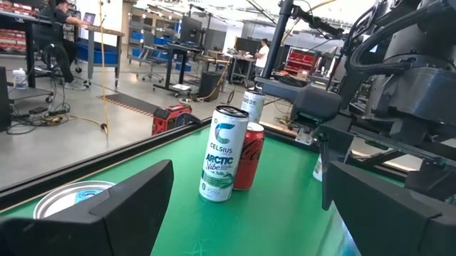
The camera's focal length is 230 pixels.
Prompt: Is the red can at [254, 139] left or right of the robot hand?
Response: right

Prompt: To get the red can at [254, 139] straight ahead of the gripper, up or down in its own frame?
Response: down

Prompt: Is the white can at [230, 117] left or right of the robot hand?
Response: left

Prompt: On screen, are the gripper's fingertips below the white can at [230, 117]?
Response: yes

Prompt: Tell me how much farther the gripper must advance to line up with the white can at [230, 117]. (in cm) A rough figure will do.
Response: 22 cm

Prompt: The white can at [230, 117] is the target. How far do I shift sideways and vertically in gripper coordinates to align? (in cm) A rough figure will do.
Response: 1 cm to the left, then 4 cm down

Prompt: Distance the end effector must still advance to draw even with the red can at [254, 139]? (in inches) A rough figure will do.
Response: 11 in

